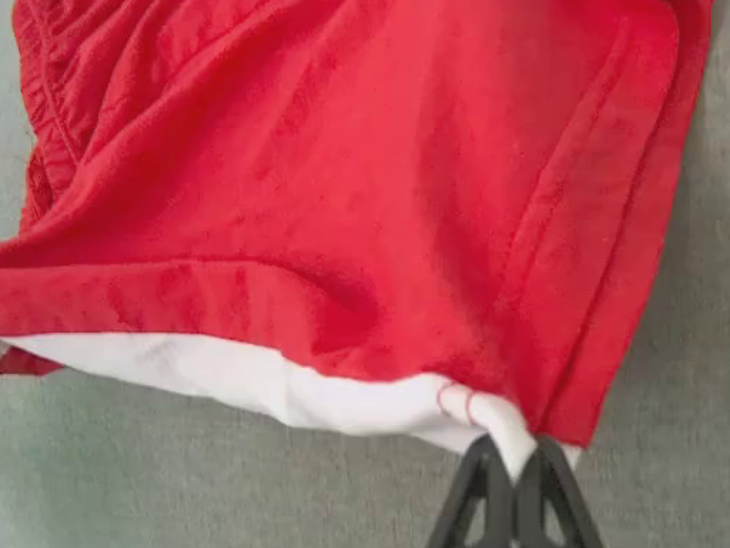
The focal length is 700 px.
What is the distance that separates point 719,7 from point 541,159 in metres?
0.058

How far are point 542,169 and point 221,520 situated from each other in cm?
16.8

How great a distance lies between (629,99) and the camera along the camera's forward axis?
0.554 ft

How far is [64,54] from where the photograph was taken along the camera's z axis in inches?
13.26

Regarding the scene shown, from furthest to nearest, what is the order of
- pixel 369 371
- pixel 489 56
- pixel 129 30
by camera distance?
pixel 129 30 > pixel 489 56 > pixel 369 371

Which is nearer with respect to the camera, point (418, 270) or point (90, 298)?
point (418, 270)

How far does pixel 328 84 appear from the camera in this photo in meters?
0.241

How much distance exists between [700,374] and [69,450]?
0.901 feet

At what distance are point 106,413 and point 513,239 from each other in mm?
215

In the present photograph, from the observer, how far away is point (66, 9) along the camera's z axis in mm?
345

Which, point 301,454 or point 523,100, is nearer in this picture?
point 523,100

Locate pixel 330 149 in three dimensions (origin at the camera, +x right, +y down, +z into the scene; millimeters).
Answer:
(-10, -38, 230)

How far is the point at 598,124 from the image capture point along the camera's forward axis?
0.548 ft

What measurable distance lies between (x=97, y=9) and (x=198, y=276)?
0.553ft

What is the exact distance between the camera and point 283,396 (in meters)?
0.178

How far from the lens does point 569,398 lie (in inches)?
5.73

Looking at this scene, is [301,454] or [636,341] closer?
[636,341]

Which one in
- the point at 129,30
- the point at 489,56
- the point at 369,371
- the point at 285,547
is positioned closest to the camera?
the point at 369,371

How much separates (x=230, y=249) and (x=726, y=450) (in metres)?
0.163

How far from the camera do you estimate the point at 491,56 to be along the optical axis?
0.583ft

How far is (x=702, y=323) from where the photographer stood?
0.152 meters

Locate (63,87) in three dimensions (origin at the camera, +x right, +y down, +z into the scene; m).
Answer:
(-0.122, -0.075, 0.332)

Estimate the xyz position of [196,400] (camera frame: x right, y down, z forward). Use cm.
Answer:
(-6.0, 4.7, 27.1)
